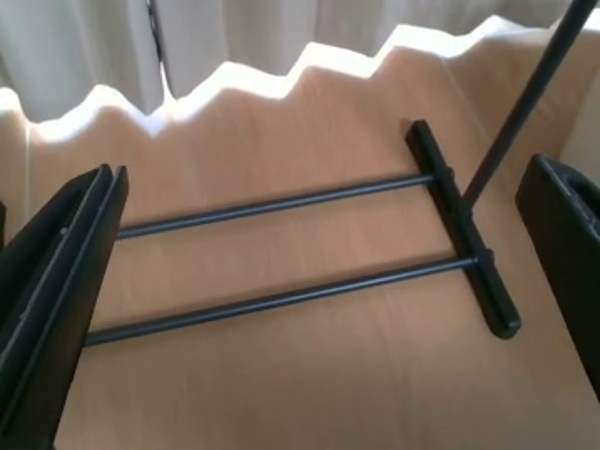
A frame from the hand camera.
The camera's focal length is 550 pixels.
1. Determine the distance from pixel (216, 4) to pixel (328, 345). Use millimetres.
605 millimetres
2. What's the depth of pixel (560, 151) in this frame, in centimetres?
101.6 centimetres
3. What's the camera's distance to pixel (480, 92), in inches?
43.4 inches
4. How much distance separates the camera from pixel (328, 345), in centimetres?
81.8 centimetres
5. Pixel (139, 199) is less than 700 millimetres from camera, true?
no
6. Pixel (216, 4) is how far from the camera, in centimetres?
93.3 centimetres
